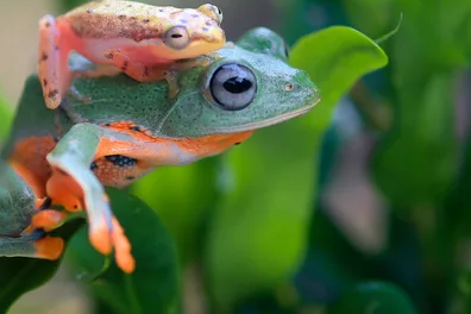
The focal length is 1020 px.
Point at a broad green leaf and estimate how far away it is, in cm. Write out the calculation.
Location: (281, 174)
Opposite edges: (221, 305), (350, 29)
Apparent size = sqrt((350 - 221)^2 + (305 - 29)^2) = 305 px
Actual size: about 6.1 cm
Distance from the camera = focal length * actual size / apparent size = 1020 * 6.1 / 305 = 20.4 cm
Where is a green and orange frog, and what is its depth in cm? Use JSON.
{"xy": [125, 143], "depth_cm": 17.4}
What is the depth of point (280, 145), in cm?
20.0
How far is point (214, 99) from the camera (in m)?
0.17
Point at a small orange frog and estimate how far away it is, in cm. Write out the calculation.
Location: (125, 42)
Opposite edges: (39, 54), (223, 30)
Apparent size = sqrt((223 - 39)^2 + (54 - 30)^2) = 186 px
Actual size: about 3.0 cm
Distance from the camera = focal length * actual size / apparent size = 1020 * 3.0 / 186 = 16.5 cm
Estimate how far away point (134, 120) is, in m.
0.18
